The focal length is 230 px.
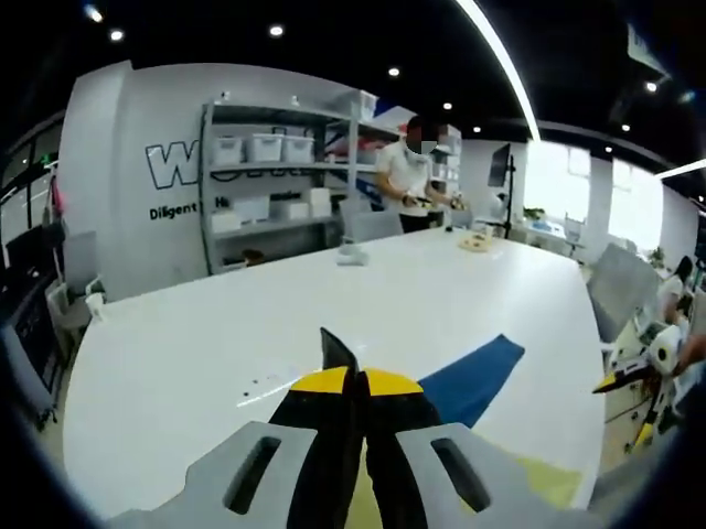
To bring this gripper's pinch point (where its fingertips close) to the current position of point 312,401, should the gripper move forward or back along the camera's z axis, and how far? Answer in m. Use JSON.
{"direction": "back", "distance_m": 0.050}

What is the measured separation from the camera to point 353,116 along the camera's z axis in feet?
7.074

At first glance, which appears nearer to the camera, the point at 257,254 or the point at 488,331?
the point at 488,331

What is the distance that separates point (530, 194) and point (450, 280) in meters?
5.046

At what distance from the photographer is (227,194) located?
211.2 cm

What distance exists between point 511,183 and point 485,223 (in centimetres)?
48.5

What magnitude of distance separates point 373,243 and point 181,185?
78.18 inches

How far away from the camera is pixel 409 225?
1646 millimetres

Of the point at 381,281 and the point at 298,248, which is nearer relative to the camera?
the point at 381,281

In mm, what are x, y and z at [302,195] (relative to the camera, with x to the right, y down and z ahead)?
(-598, -746, 2452)

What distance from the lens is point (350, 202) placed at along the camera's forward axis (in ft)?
7.260

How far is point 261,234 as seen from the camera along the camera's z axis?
245.8 cm

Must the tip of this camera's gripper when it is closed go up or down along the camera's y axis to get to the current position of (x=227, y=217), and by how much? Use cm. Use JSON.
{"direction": "up", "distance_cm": 43.4}

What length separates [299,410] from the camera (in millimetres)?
69

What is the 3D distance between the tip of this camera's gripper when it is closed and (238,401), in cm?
31.9

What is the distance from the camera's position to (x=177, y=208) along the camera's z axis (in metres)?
1.765

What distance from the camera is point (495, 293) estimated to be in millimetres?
713

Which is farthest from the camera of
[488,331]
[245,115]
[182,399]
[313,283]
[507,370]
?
[245,115]

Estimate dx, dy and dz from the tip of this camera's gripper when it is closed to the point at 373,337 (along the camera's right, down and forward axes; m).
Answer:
(0.038, 0.115, 0.381)

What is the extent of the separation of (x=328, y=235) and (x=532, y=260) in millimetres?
2412

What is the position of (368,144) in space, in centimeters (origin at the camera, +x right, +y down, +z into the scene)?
(17.2, -176.1, 316.5)

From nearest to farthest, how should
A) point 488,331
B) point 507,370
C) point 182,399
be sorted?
point 182,399 → point 507,370 → point 488,331

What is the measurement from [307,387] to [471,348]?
48.1 cm

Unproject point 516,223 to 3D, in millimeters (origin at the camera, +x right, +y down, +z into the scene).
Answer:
(2234, -567, 2705)

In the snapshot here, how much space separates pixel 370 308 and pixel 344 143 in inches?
113.83

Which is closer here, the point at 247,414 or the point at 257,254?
the point at 247,414

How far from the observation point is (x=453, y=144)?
413.9 cm
